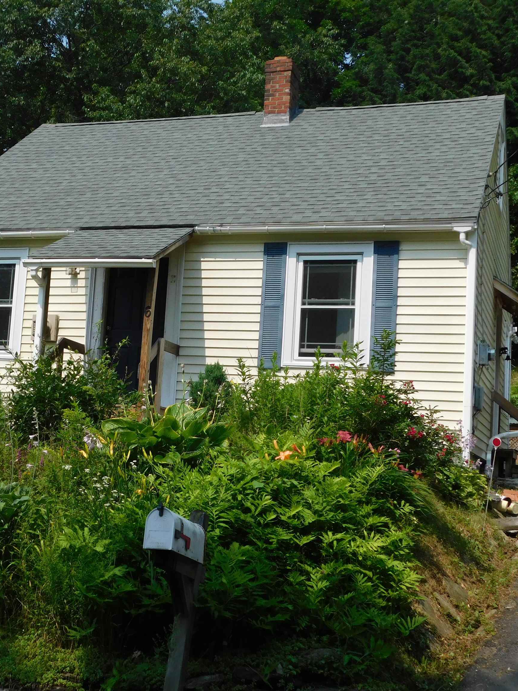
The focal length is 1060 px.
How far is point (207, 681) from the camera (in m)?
6.205
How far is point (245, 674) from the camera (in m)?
6.200
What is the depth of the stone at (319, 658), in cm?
640.0
